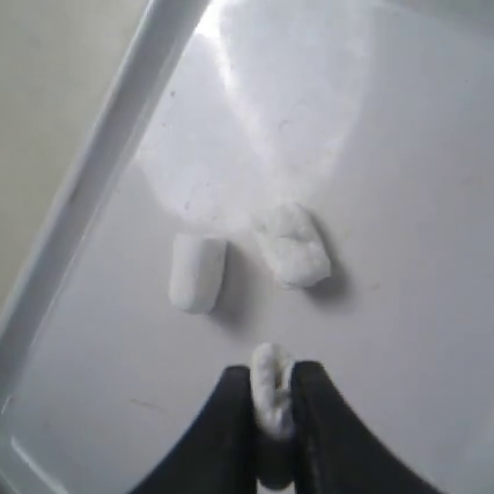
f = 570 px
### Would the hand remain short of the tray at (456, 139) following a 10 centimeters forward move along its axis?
No.

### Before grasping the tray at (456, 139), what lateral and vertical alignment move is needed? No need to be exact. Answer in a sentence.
The in-plane displacement between the gripper axis and the tray at (456, 139) amounts to 6 centimeters right and 4 centimeters up.

